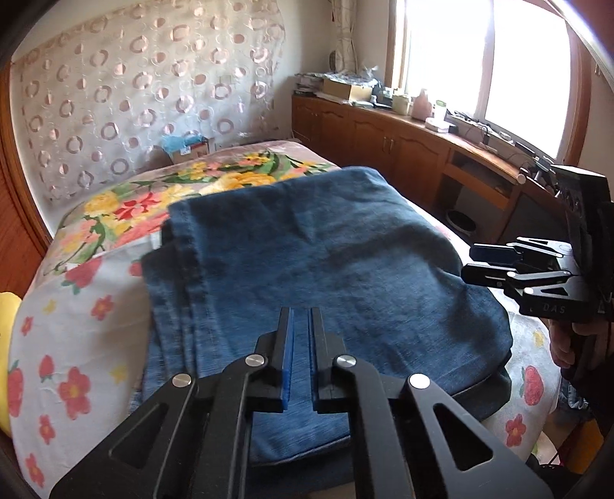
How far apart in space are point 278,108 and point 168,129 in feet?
2.93

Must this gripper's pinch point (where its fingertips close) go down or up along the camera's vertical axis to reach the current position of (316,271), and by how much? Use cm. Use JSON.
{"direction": "up", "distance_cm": 2.5}

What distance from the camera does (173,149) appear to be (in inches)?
53.58

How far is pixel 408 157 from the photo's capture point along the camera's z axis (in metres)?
1.12

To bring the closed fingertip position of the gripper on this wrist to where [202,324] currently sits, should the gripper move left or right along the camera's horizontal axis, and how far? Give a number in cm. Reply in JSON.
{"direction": "left", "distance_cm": 6.7}

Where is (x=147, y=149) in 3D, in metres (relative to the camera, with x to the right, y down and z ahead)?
(-1.116, -0.801, 1.332)

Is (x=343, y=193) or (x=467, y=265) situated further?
(x=343, y=193)

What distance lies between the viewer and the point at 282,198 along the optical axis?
0.20 m

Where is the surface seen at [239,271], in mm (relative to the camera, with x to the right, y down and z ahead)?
(-47, 10, 180)

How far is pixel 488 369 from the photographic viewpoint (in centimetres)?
12.3

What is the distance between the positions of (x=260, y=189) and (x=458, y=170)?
1130mm

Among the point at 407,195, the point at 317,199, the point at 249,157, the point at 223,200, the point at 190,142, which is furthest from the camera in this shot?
the point at 190,142

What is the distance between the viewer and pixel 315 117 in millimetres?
1584

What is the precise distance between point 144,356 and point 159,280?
6.9cm

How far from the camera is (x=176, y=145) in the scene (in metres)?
1.38

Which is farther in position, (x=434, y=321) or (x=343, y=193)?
(x=343, y=193)

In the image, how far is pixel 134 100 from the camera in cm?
105.2

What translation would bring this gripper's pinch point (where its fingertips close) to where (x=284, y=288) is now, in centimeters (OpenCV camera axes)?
(-1.2, -1.3, 4.7)

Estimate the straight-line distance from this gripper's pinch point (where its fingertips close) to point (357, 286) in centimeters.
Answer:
6.7

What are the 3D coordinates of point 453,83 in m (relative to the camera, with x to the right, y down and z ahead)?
(0.976, -1.125, 0.961)

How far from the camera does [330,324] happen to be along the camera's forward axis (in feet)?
0.52

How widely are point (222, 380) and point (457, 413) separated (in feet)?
0.24

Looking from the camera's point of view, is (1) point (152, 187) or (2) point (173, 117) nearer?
(1) point (152, 187)

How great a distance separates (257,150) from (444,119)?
1.14 metres

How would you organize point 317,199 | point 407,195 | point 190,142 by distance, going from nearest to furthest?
point 317,199 < point 407,195 < point 190,142

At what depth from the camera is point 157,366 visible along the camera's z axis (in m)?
0.13

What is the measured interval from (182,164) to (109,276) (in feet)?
3.41
